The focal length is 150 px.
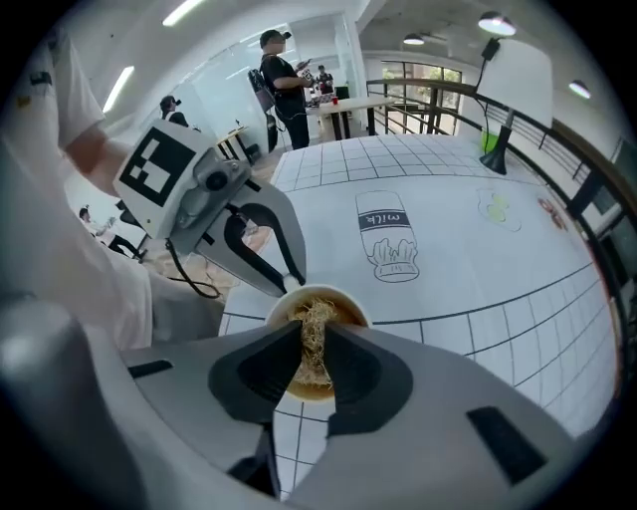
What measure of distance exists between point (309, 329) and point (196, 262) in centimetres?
193.9

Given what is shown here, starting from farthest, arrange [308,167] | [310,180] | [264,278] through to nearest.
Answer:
1. [308,167]
2. [310,180]
3. [264,278]

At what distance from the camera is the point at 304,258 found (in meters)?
0.15

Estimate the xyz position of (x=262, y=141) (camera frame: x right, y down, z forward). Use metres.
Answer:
(-1.160, -2.348, 2.776)

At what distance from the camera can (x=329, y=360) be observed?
92 millimetres

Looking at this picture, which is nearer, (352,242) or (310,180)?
(352,242)

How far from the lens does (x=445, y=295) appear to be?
15.9cm

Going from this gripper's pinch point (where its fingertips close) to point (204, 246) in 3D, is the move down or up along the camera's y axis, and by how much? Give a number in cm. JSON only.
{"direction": "up", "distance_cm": 5.6}

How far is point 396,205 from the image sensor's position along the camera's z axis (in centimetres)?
26.2

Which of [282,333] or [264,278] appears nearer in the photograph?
[282,333]

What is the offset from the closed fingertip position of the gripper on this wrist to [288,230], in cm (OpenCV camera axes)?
(-1.9, -7.1, 3.6)

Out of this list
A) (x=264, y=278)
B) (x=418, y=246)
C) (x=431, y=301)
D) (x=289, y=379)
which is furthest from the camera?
(x=418, y=246)

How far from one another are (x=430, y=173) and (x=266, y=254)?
41.8 centimetres

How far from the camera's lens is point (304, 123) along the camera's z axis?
49.19 inches

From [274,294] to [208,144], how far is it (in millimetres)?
144

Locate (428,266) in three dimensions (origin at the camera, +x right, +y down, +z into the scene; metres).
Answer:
(0.164, 0.025, 0.187)

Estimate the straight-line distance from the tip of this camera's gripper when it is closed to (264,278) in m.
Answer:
0.06

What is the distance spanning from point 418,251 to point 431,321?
103mm

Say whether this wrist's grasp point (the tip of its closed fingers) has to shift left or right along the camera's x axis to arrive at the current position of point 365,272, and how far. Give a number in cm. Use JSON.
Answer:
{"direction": "right", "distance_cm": 8.0}

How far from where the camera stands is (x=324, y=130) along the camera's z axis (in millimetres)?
2819

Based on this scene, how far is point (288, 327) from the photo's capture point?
9.5cm

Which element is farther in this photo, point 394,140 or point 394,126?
point 394,126

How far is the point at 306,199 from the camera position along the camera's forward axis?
1.101 ft

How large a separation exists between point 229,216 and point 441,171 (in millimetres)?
455

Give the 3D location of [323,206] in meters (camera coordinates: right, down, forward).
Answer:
(0.018, -0.089, 0.307)

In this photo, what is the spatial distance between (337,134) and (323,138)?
1.58m

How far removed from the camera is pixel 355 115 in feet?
8.31
